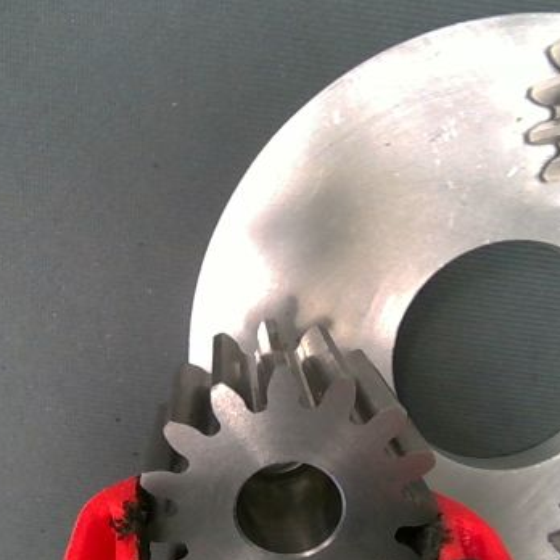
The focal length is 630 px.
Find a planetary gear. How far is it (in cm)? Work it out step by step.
Pixel: (287, 499)
Endpoints: (164, 434), (418, 526)
Apparent size = √((418 − 164)² + (526 − 434)²) = 270 px
True size ≈ 3.8 cm
Depth = focal length × true size ÷ apparent size = 630 × 3.8 ÷ 270 = 8.9 cm
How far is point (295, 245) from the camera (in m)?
0.136
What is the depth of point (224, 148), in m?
0.135
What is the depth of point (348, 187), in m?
0.134
